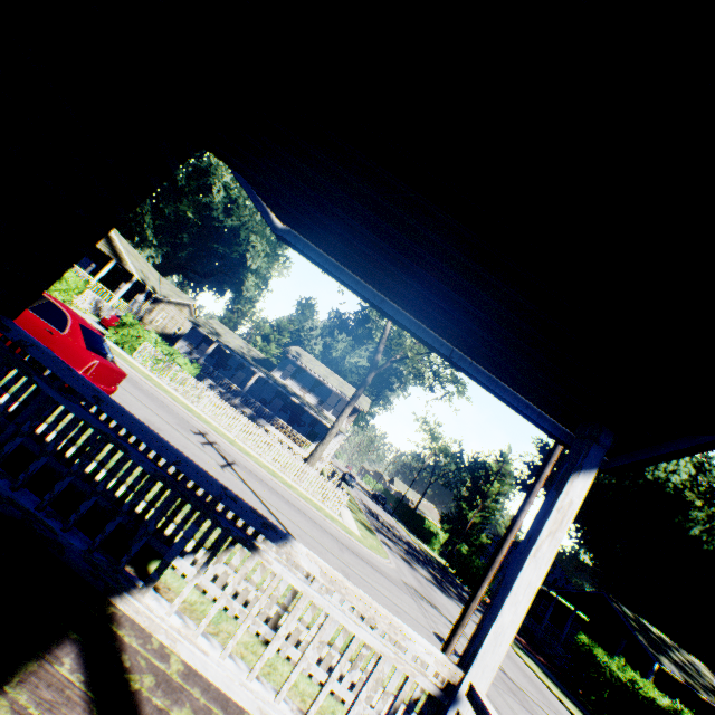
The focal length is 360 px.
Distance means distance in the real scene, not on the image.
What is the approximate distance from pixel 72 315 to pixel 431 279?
9495mm

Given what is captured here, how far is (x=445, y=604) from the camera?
715 inches

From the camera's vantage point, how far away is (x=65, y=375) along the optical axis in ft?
9.82

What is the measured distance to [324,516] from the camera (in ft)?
55.6

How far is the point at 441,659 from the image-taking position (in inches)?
112

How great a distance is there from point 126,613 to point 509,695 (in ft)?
46.8

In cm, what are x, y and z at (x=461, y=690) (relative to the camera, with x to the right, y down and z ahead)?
(81, 258, 276)

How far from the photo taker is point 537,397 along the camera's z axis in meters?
3.68

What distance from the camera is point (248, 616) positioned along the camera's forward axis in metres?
2.78

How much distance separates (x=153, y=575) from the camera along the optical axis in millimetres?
2766

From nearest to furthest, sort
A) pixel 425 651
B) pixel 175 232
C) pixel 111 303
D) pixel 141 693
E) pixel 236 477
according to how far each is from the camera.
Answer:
pixel 141 693
pixel 425 651
pixel 236 477
pixel 111 303
pixel 175 232

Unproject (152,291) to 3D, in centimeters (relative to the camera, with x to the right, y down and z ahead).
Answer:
(-1960, -636, 3419)

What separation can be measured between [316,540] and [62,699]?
459 inches

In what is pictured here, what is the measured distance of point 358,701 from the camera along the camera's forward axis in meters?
2.74

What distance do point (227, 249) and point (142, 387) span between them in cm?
5636

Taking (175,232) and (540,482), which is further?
(175,232)

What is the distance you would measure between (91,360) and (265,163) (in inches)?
303

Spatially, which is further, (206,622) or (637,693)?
(637,693)

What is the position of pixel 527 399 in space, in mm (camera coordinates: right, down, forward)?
(1839, 452, 3859)

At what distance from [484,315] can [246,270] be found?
2866 inches

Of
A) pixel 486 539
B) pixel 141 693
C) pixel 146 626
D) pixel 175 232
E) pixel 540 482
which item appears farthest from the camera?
pixel 175 232

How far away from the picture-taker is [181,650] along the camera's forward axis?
105 inches
